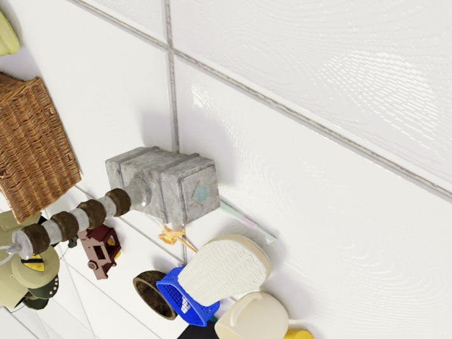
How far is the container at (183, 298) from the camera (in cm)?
113.5
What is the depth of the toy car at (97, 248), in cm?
126.7
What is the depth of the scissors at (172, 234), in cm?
104.9
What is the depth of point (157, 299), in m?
1.203
